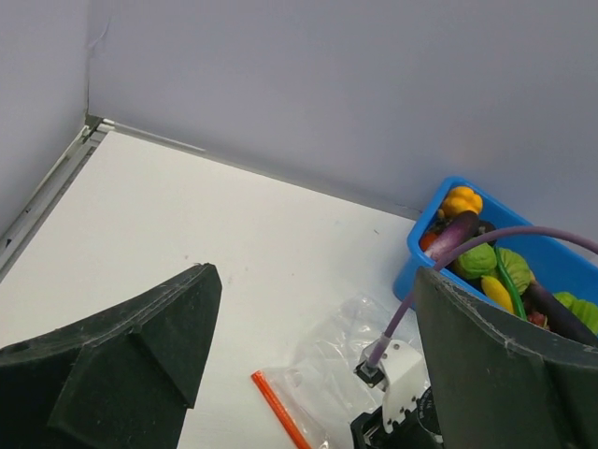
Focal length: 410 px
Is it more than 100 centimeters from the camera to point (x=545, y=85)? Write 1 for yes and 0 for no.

0

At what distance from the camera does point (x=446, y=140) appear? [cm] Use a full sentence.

Along the camera's viewing axis, point (x=446, y=140) is 76.9 centimeters out.

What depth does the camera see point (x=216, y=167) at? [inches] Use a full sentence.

In this image, the depth of point (x=216, y=167) is roughly 30.2 inches.

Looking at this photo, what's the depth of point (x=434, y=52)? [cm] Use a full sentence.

Along the camera's viewing axis, point (x=434, y=52) is 65.6 centimeters out.

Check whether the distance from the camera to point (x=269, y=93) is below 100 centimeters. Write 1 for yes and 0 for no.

1

